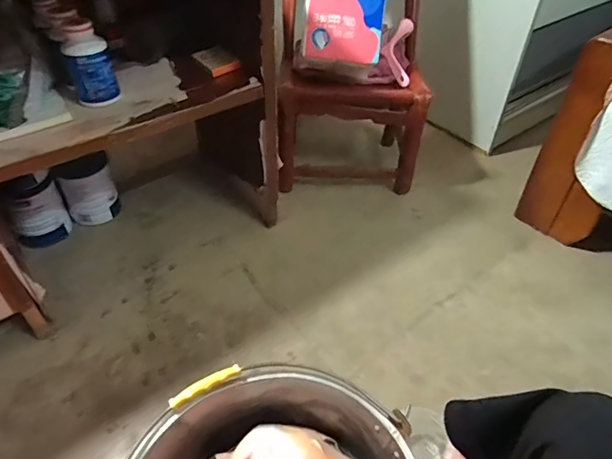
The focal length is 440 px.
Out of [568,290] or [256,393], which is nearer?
[256,393]

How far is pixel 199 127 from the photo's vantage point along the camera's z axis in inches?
51.52

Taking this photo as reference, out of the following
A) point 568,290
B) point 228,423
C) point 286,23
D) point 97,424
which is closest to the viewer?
point 228,423

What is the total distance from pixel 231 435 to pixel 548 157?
0.92m

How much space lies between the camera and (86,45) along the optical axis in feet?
2.45

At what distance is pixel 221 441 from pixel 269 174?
599 millimetres

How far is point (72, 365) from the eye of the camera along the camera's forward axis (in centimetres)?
89.7

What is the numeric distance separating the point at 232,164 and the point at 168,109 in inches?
18.45

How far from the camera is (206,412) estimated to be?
24.34 inches

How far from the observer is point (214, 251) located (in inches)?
41.66

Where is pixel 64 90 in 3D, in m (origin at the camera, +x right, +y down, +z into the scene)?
(-0.465, -0.267, 0.850)

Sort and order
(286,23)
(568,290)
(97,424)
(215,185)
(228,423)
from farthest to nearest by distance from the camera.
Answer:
(215,185), (286,23), (568,290), (97,424), (228,423)

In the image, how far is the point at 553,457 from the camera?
0.35 meters

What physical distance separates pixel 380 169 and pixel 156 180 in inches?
26.06

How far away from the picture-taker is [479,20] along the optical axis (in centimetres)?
116.4

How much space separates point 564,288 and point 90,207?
47.01 inches

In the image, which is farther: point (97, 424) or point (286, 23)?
point (286, 23)

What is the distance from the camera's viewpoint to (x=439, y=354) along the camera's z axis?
91.8cm

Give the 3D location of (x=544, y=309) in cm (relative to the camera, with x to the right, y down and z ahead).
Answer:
(54.6, 18.4, 101.6)

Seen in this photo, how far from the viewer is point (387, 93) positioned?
112.7 cm

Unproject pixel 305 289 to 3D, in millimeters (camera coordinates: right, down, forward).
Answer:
(-3, 141, 1039)

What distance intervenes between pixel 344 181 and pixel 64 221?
0.78 metres

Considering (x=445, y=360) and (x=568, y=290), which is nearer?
(x=445, y=360)
